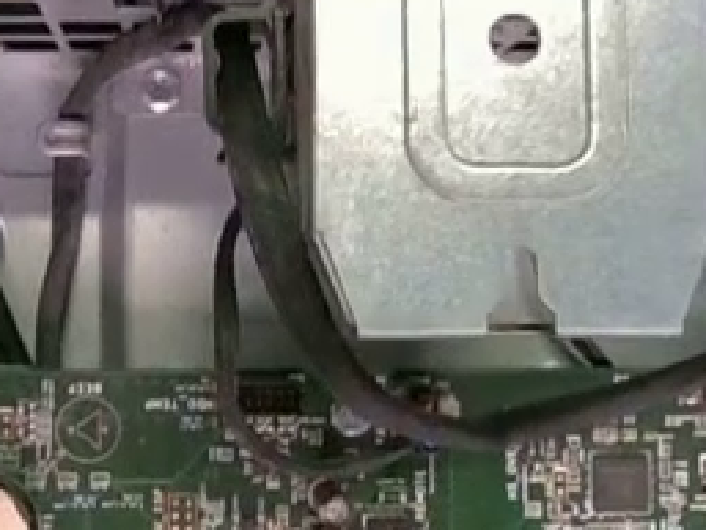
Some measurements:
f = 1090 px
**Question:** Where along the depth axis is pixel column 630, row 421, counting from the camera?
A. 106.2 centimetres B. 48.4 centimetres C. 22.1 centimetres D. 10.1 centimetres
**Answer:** C

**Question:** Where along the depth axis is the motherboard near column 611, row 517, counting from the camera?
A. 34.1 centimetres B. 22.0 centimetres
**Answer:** B

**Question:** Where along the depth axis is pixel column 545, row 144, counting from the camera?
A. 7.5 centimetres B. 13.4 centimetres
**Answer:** B

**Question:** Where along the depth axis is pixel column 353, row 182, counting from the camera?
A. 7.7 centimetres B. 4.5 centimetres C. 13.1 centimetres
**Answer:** C

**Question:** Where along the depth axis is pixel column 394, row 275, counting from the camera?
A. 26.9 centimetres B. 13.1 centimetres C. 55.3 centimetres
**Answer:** B

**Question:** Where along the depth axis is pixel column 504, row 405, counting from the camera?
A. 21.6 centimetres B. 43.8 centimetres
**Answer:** A

